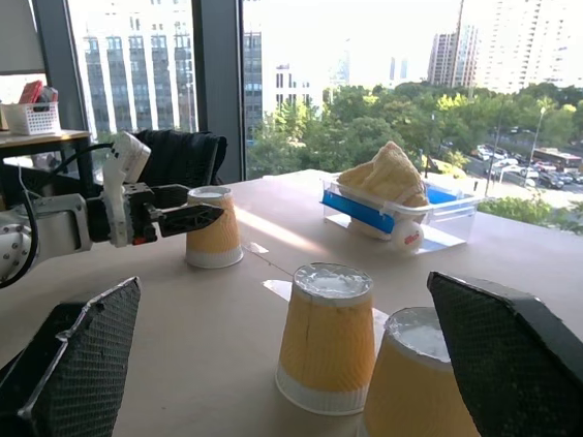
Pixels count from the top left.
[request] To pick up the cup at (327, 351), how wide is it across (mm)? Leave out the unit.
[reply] 60
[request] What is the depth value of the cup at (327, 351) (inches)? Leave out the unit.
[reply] 10.3
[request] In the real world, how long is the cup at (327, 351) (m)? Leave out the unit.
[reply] 0.100
